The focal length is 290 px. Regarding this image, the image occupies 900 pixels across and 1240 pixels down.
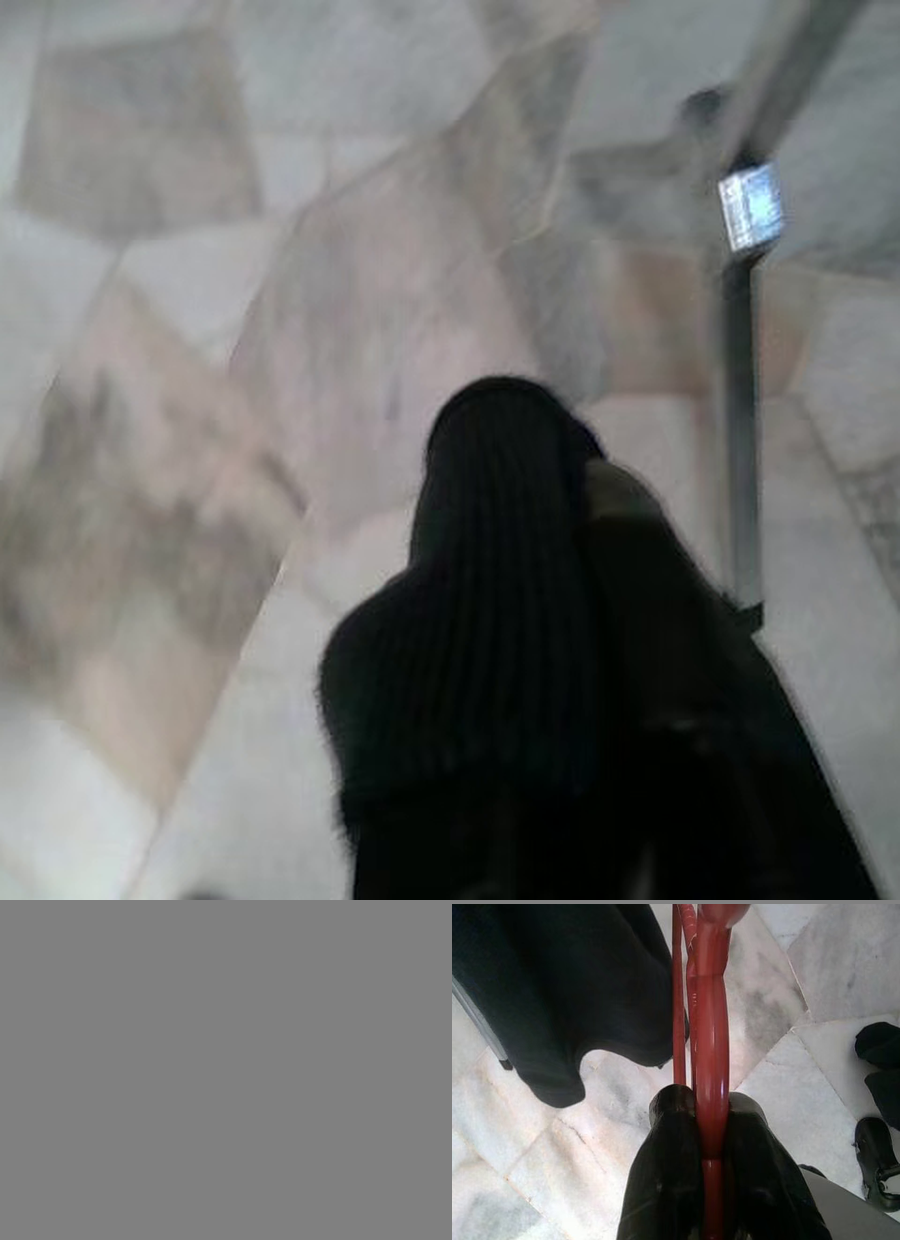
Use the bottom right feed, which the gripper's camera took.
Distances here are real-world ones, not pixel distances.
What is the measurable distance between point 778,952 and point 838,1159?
1.630 ft

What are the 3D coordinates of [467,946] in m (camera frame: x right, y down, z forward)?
(-0.070, -0.042, 0.095)

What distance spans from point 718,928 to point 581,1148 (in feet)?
2.27

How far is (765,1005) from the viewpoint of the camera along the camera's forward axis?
672 millimetres

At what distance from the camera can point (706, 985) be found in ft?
0.23

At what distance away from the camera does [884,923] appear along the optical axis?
67.4 cm

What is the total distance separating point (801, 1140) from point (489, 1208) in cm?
75.3

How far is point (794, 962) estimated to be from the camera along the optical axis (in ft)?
2.23

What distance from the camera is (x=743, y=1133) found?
68 mm

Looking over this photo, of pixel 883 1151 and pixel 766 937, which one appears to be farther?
pixel 766 937

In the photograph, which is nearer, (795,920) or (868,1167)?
(868,1167)

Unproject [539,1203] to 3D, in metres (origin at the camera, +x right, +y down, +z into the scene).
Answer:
(-0.330, 0.311, 0.674)

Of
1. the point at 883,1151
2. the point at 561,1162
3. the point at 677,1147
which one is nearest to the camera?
the point at 677,1147

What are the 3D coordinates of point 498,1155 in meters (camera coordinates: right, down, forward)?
(-0.442, 0.205, 0.693)

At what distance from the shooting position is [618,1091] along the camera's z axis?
2.234 feet

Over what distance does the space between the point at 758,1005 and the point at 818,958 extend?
185mm

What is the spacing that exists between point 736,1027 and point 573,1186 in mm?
538

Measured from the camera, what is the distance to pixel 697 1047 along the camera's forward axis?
7.3cm

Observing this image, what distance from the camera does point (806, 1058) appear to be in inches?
25.56

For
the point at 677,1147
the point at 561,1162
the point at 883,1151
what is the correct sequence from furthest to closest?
the point at 561,1162, the point at 883,1151, the point at 677,1147

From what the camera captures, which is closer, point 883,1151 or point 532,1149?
point 883,1151

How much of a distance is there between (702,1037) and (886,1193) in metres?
0.69

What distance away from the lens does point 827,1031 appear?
2.140 feet
